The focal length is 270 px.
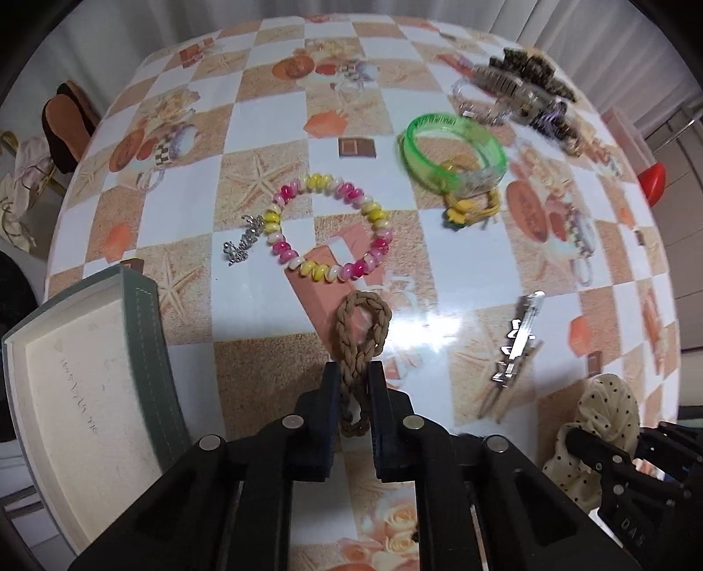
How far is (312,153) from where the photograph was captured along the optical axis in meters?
0.16

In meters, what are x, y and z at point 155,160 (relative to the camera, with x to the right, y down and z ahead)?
(-0.162, -0.113, 0.154)

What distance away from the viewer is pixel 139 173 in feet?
0.49

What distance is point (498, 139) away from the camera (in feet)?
0.61

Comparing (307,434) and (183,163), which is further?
(183,163)

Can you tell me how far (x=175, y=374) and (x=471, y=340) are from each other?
0.17 metres

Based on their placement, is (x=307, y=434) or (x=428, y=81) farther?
(x=428, y=81)

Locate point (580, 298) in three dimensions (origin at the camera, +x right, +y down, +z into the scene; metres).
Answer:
(0.180, -0.001, 0.160)

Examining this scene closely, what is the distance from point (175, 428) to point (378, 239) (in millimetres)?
159

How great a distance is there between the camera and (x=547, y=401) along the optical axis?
143 mm

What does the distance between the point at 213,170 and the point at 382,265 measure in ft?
0.45

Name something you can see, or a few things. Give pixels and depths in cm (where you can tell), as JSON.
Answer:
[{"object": "translucent green bangle", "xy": [455, 151]}, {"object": "braided tan bracelet", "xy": [363, 325]}, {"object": "yellow hair tie", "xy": [468, 211]}, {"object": "round table", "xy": [273, 110], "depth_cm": 17.2}, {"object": "open grey jewelry box", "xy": [84, 395]}, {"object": "small silver chain charm", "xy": [244, 246]}]

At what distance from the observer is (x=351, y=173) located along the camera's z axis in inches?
6.40

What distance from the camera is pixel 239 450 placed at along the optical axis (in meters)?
0.06

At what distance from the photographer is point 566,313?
156 millimetres

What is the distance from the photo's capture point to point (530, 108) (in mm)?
175

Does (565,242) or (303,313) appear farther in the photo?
(565,242)

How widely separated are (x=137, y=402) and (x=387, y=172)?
0.645ft
